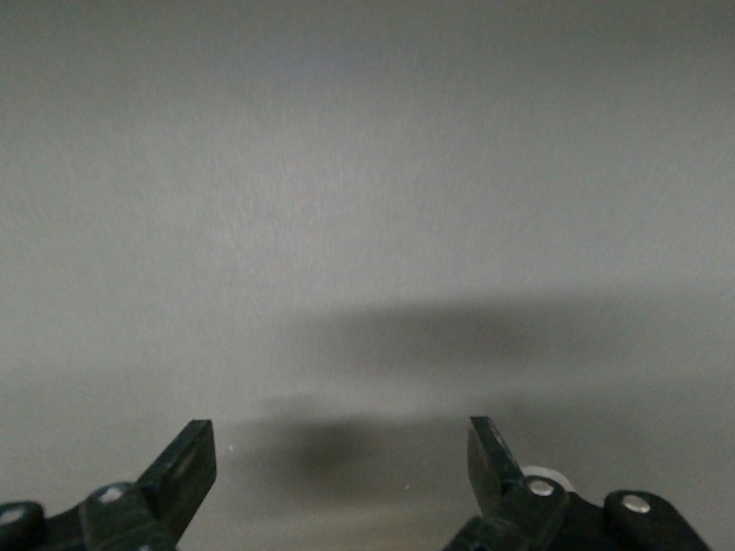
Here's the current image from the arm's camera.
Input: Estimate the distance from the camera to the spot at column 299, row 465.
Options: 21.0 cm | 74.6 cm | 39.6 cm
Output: 21.0 cm
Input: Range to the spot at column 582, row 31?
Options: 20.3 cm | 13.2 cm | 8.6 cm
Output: 20.3 cm
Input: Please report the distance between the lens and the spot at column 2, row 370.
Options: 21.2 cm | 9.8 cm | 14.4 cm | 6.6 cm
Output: 21.2 cm
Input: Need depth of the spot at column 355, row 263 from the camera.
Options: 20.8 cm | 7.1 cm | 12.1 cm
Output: 20.8 cm
